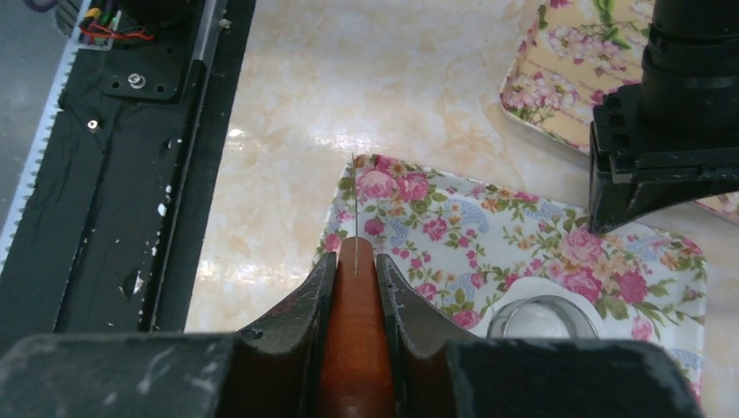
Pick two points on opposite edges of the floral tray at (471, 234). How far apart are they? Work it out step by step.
Physical span ~ 29.7 cm
Opposite edges: (328, 216), (704, 315)
Apparent span = sqrt((704 - 328)**2 + (315 - 216)**2) = 389 px
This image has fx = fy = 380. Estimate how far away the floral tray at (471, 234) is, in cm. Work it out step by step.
Distance = focal length * physical span / apparent span = 380 * 29.7 / 389 = 29.0 cm
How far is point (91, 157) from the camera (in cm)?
32.1
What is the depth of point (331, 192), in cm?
32.1
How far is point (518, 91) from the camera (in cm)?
34.2
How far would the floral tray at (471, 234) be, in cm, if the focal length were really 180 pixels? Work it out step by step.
Distance = focal length * physical span / apparent span = 180 * 29.7 / 389 = 13.7 cm
